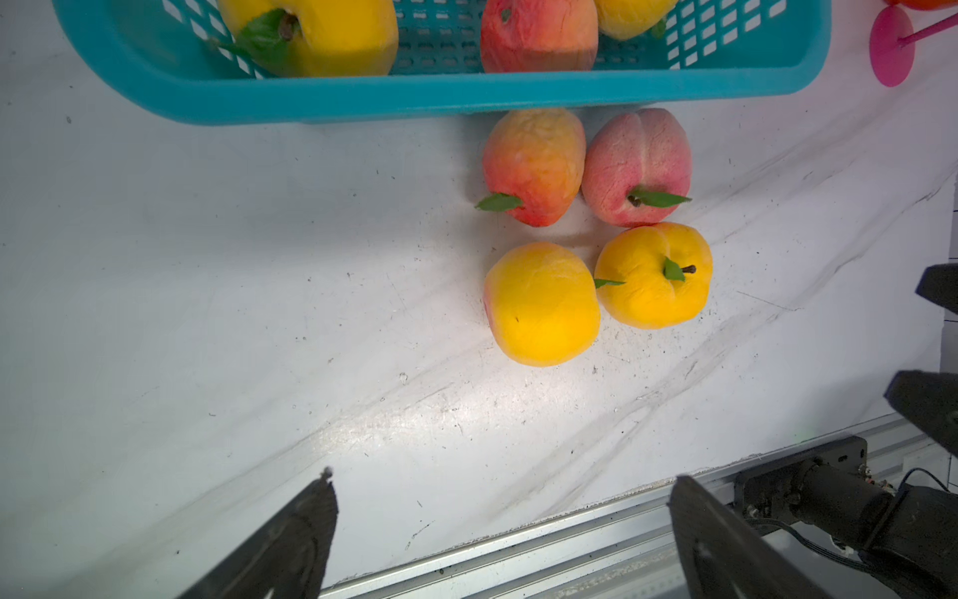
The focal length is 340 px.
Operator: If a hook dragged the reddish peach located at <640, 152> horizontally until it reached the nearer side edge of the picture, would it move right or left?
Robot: Right.
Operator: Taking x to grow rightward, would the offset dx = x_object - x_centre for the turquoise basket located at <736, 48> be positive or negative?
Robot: Positive.
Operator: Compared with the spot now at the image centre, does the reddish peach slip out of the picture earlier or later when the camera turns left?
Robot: Earlier.
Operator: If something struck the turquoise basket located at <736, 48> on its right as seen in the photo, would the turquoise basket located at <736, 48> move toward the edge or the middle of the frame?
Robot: The middle.
